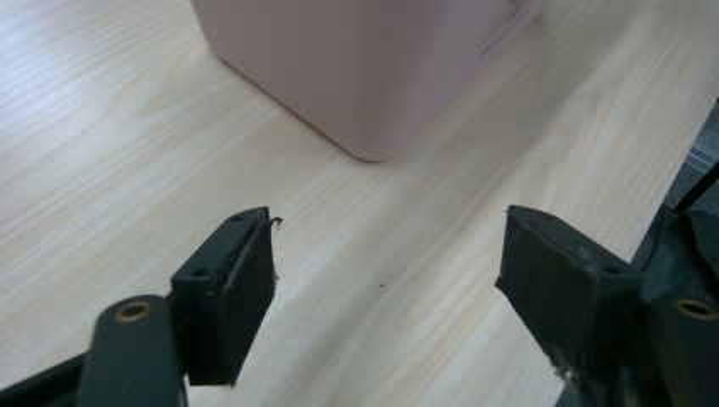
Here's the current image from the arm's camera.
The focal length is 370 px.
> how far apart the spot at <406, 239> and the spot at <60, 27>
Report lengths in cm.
25.1 centimetres
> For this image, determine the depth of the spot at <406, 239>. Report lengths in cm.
17.4 centimetres
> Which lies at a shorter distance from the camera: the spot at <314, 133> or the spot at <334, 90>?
the spot at <334, 90>
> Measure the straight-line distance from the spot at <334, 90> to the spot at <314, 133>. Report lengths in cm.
4.3 centimetres
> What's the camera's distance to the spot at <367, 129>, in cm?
17.2 centimetres
